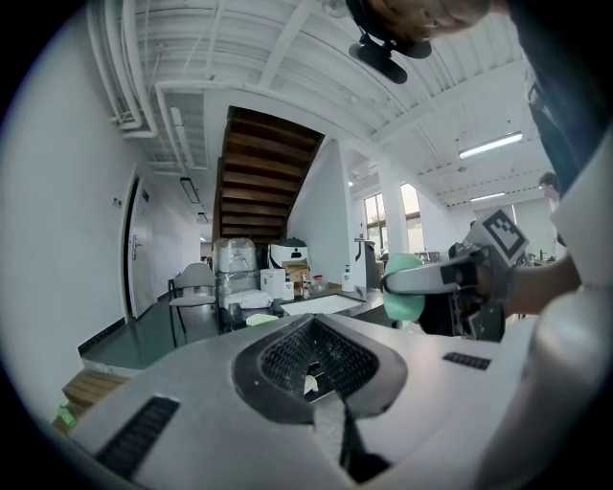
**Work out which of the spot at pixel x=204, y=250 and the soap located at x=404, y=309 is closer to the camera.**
That would be the soap located at x=404, y=309.

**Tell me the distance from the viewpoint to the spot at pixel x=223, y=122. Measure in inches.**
About 48.4 in from the camera.

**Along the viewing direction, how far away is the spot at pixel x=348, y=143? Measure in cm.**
The spot at pixel x=348, y=143 sits about 173.4 cm away.

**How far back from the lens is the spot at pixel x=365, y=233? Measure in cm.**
634.4 cm.

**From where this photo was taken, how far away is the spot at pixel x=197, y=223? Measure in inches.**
The spot at pixel x=197, y=223 sits about 166.2 in away.

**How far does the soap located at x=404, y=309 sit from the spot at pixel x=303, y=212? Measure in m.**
2.391 m or so.

